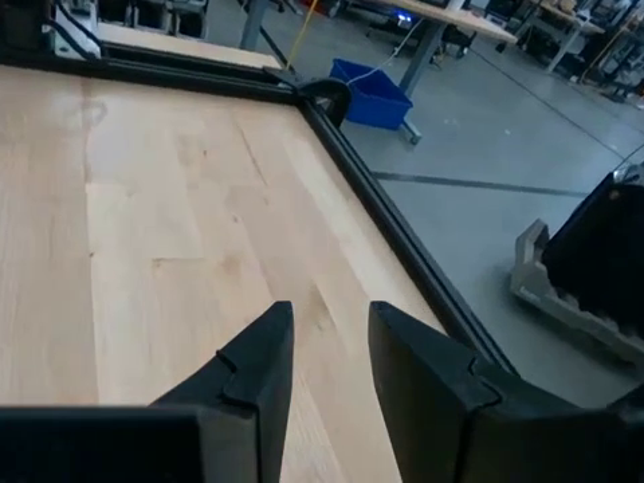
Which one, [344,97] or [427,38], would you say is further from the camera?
[427,38]

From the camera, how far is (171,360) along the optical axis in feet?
0.943

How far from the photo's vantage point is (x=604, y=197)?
1.779 meters

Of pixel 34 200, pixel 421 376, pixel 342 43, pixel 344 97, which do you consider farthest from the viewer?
pixel 342 43

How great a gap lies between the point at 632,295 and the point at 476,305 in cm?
58.2

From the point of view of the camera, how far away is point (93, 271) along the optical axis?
0.314 meters

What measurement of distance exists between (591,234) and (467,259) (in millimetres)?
484

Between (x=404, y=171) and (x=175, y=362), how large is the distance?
2335 millimetres

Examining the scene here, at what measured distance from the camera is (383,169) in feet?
7.965

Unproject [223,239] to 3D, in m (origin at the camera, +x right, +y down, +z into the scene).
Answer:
(-0.090, -0.002, 0.391)

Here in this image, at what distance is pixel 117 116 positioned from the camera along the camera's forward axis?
1.556 ft

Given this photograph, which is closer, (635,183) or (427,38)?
(635,183)

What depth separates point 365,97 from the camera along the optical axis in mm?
2653

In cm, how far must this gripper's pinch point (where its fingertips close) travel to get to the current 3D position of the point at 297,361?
22.8

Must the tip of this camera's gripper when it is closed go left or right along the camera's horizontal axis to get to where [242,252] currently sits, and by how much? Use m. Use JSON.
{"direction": "left", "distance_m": 0.073}

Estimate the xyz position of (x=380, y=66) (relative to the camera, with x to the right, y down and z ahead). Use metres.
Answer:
(0.445, -1.359, 3.451)

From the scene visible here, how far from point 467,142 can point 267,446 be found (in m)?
3.333

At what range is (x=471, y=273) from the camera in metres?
1.997

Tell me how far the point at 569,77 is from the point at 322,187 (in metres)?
6.227

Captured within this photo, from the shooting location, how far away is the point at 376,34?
4183 millimetres

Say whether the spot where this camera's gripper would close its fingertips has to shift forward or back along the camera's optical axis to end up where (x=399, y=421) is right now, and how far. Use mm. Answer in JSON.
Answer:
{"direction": "back", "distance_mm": 23}

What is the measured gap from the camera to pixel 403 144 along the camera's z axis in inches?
108.76

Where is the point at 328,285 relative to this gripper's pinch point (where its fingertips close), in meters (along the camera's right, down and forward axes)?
(0.004, 0.020, 0.290)

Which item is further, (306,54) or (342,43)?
(342,43)

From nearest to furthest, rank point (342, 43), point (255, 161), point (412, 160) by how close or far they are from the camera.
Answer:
point (255, 161) → point (412, 160) → point (342, 43)

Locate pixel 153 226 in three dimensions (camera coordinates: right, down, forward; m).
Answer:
(-0.147, -0.013, 0.371)

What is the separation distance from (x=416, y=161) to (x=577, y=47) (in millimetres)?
4034
